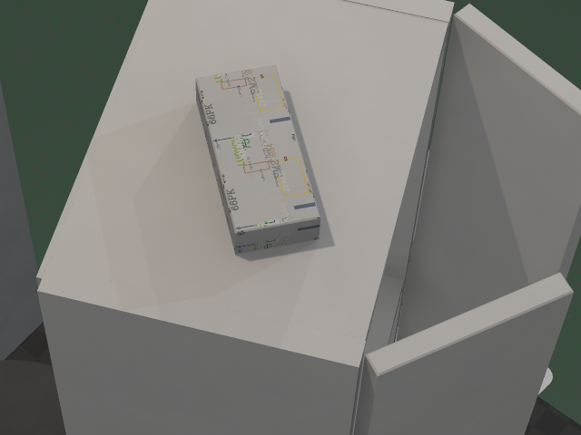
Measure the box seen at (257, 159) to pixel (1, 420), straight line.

68.7cm

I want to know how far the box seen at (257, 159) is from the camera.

86.1cm

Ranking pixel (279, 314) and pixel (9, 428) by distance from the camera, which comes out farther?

pixel (9, 428)

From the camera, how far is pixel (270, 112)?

87.9cm

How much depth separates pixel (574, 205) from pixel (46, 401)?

49.3cm

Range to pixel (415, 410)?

87.7cm

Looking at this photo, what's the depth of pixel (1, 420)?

146.2cm

